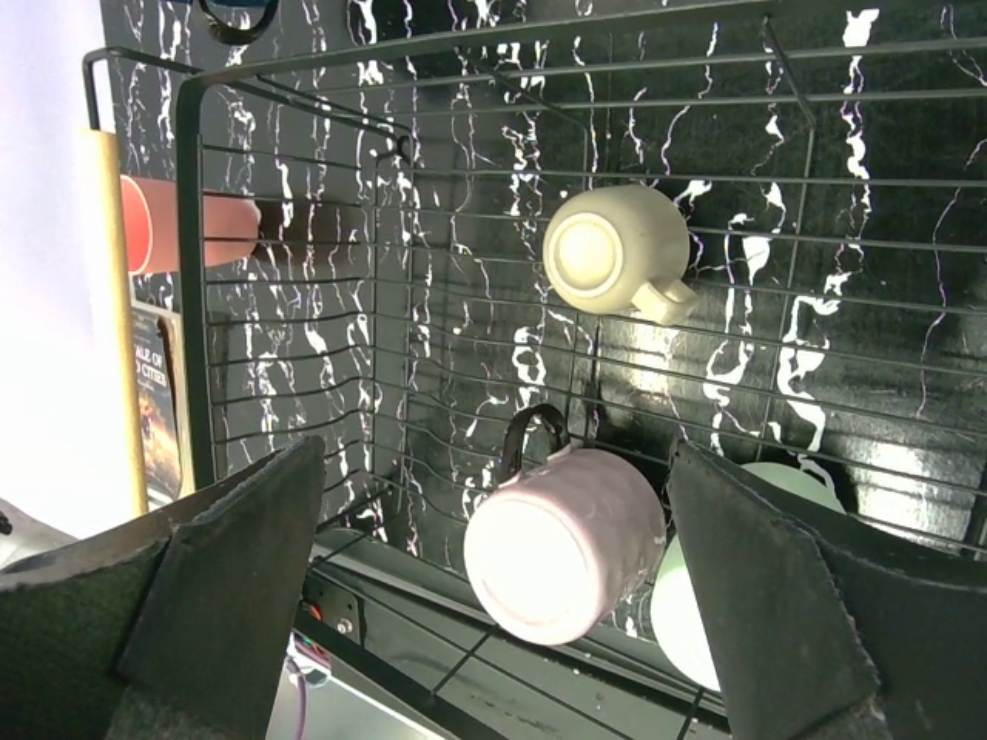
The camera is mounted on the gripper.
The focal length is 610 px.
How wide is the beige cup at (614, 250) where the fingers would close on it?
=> 7 centimetres.
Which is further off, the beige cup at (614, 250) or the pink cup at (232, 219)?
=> The pink cup.
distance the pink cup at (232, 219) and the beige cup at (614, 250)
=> 38 centimetres.
